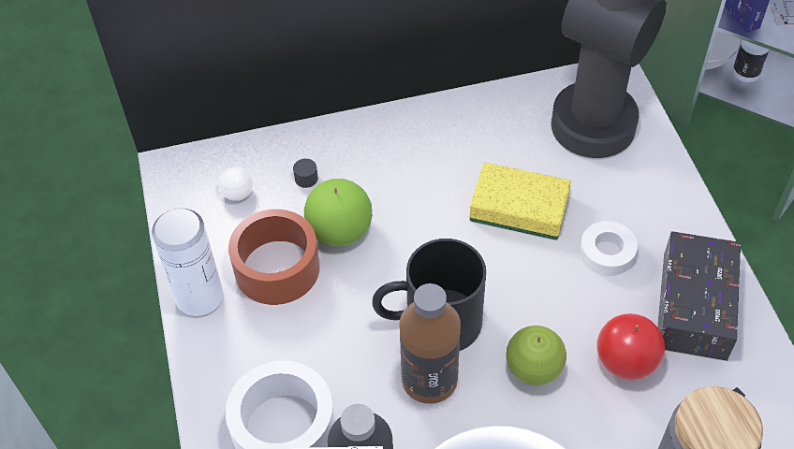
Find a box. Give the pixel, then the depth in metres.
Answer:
[699, 296], 1.115 metres

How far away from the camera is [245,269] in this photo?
45.04 inches

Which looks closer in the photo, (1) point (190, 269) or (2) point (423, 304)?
(2) point (423, 304)

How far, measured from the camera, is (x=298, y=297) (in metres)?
1.176

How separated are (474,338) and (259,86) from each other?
0.468 m

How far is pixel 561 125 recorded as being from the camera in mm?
1276

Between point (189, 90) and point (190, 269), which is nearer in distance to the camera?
point (190, 269)

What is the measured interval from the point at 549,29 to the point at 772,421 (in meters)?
0.608

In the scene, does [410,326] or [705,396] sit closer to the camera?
[705,396]

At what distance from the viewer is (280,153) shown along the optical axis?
130.2 centimetres

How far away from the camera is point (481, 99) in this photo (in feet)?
4.419

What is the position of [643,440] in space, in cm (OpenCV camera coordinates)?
(24.7, 21.6, 107.0)

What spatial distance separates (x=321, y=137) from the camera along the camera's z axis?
1.316 metres

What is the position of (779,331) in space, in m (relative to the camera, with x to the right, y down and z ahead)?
(0.408, 0.114, 1.140)

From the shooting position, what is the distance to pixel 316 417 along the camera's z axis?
3.410 ft

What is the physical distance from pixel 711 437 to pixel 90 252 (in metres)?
1.687

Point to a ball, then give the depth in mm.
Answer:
(235, 183), 1230 mm

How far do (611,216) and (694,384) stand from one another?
0.226 metres

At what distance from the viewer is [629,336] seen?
42.09 inches
